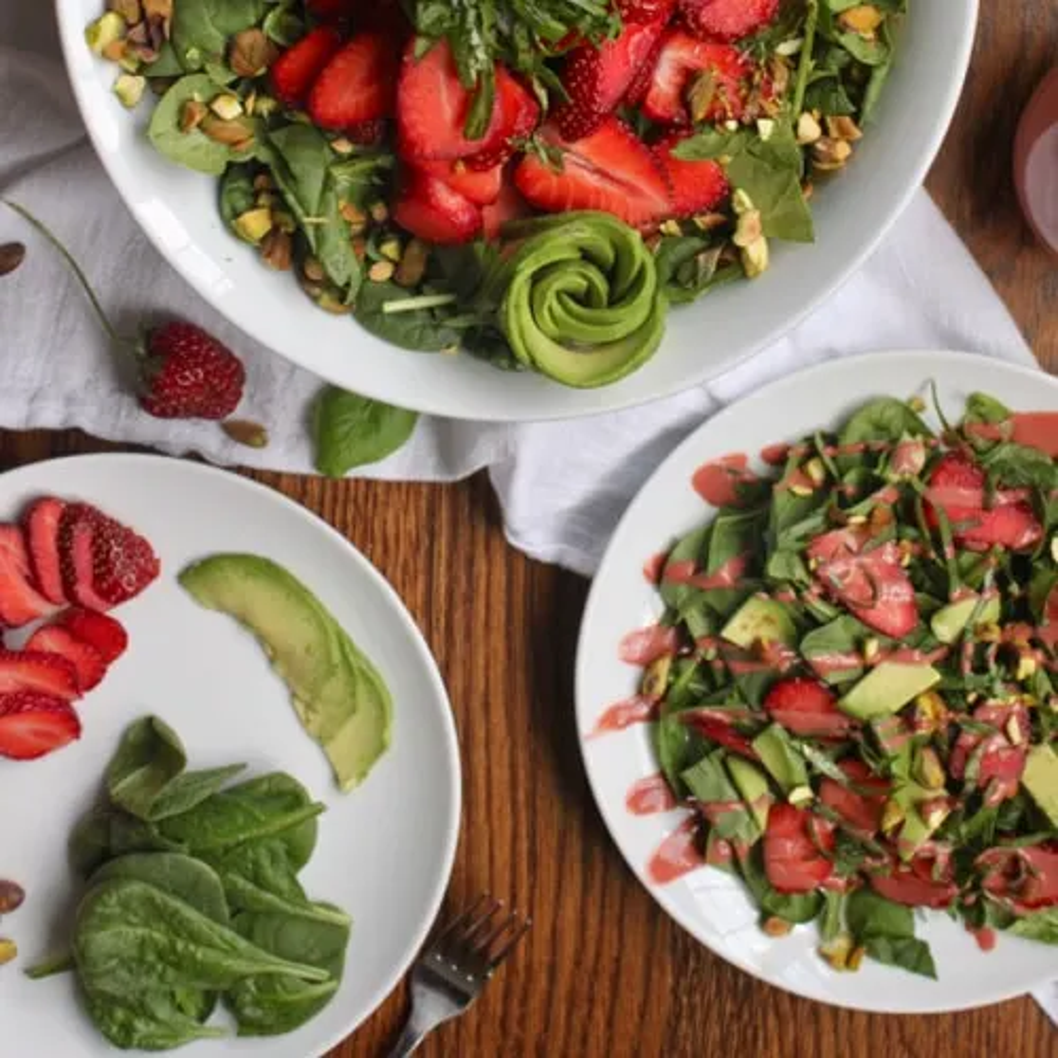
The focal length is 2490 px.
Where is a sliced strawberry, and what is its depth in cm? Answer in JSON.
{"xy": [597, 176], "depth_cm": 74.4}
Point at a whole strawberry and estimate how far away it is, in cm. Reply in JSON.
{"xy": [189, 375], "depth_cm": 83.1}
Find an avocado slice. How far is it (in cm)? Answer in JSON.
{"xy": [303, 657], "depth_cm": 87.2}
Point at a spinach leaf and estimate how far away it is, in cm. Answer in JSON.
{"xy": [163, 944], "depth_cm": 85.8}
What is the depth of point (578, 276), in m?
0.75
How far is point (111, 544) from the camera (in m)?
0.85
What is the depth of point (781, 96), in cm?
76.3
